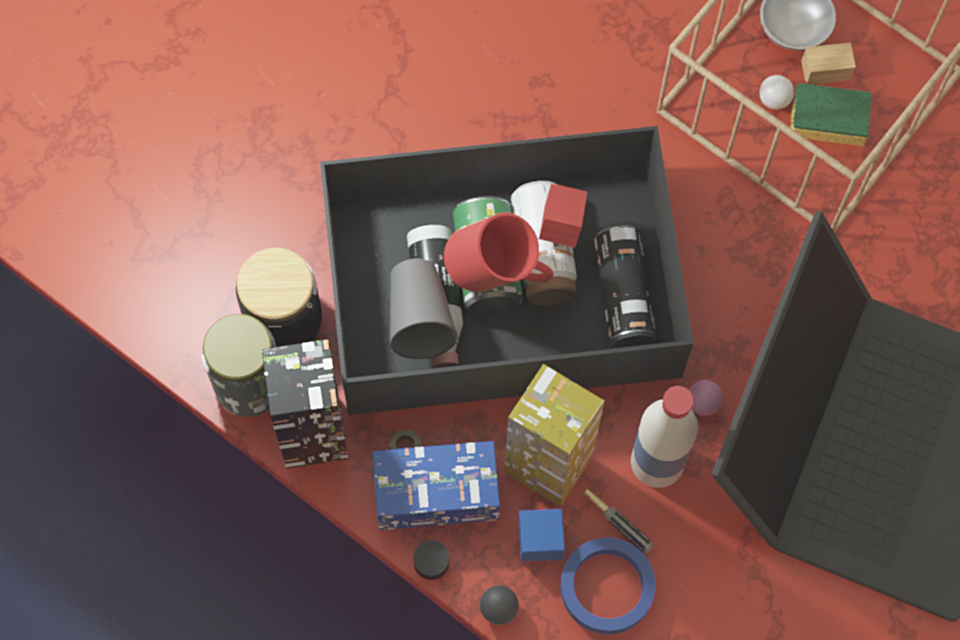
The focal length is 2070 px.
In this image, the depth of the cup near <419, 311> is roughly 2.23 m.
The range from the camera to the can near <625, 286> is 2.32 m.
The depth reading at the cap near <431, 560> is 2.24 m.
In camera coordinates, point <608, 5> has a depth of 2.50 m.
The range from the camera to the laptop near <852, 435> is 2.31 m.
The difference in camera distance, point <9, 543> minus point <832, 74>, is 0.51 m.
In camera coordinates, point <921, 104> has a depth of 2.36 m.
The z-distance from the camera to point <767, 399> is 2.18 m.
